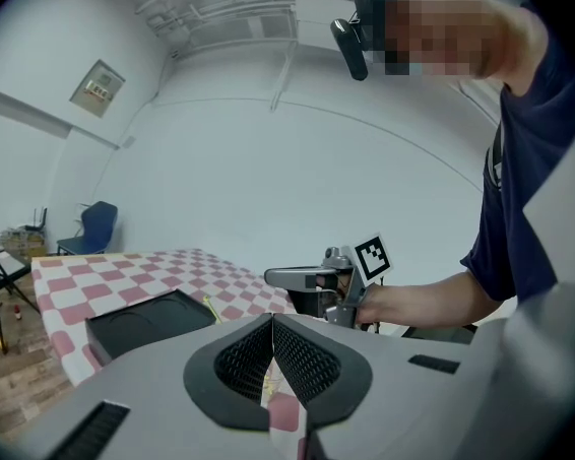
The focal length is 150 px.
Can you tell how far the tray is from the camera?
19.9 cm.

